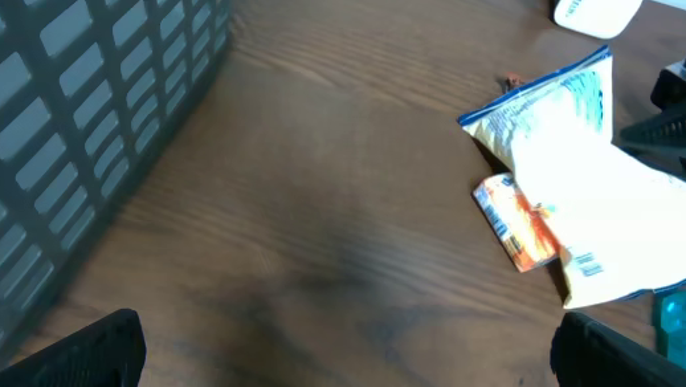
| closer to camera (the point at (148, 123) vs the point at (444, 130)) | The point at (148, 123). |
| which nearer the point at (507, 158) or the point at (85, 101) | The point at (85, 101). |
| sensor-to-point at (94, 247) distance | 285 mm. |
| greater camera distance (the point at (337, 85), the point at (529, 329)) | The point at (337, 85). |
